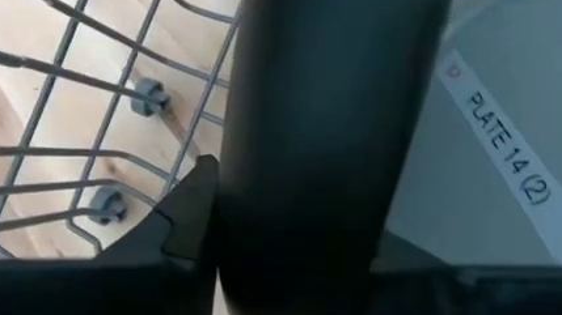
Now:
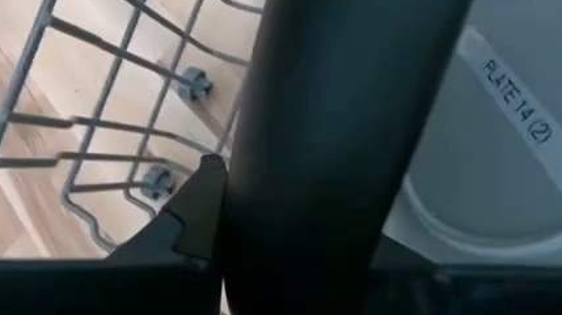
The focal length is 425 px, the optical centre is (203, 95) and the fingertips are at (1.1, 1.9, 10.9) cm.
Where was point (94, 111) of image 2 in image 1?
[23, 136]
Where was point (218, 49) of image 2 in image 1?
[175, 59]
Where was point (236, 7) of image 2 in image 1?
[197, 12]
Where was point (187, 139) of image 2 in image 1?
[140, 158]
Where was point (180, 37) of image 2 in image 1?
[129, 47]
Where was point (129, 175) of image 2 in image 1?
[71, 201]
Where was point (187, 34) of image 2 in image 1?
[139, 44]
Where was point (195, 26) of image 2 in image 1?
[149, 35]
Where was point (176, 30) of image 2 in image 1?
[124, 40]
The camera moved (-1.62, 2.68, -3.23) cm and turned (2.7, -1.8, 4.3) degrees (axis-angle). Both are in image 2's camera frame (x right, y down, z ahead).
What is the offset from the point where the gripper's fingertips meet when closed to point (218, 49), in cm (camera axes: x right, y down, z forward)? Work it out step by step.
In image 1: (175, 59)
Lens distortion: small
With the camera's turn undone = (175, 59) rotated by (-2.7, 1.8, -4.3) degrees = (187, 81)
Disparity in y = 81 − 49 = 32 px
Pixels from centre = 81 − 95 = -14 px
Depth = (focal length × move down − pixels from centre × move ahead) ÷ disparity = (425 × 2.68 − (-14) × (-3.23)) ÷ 32 = (1139 − 45.22) ÷ 32 = 1093.78 ÷ 32 = 34.2 cm
Right of the camera = (x − centre x) × depth ÷ focal length = (218 − 203) × 34.2 ÷ 425 = 1.2 cm
Down from the camera = (y − centre y) × depth ÷ focal length = (49 − 95) × 34.2 ÷ 425 = -3.7 cm
Offset = (right, down, depth) − fingertips = (1.2, -3.7, 34.2) − (1.1, 1.9, 10.9) = (0.1, -5.6, 23.3) cm
Between the fingers? no
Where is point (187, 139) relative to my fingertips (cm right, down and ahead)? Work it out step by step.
In image 1: (140, 158)
Lens distortion: small
With the camera's turn undone = (140, 158) rotated by (-2.7, 1.8, -4.3) degrees = (159, 182)
Disparity in y = 182 − 139 = 43 px
Pixels from centre = 182 − 95 = 87 px
Depth = (focal length × move down − pixels from centre × move ahead) ÷ disparity = (425 × 2.68 − 87 × (-3.23)) ÷ 43 = (1139 − (-281.01)) ÷ 43 = 1420.01 ÷ 43 = 33.0 cm
Right of the camera = (x − centre x) × depth ÷ focal length = (187 − 203) × 33.0 ÷ 425 = -1.2 cm
Down from the camera = (y − centre y) × depth ÷ focal length = (139 − 95) × 33.0 ÷ 425 = 3.4 cm
Offset = (right, down, depth) − fingertips = (-1.2, 3.4, 33.0) − (1.1, 1.9, 10.9) = (-2.3, 1.5, 22.1) cm
Between the fingers? no
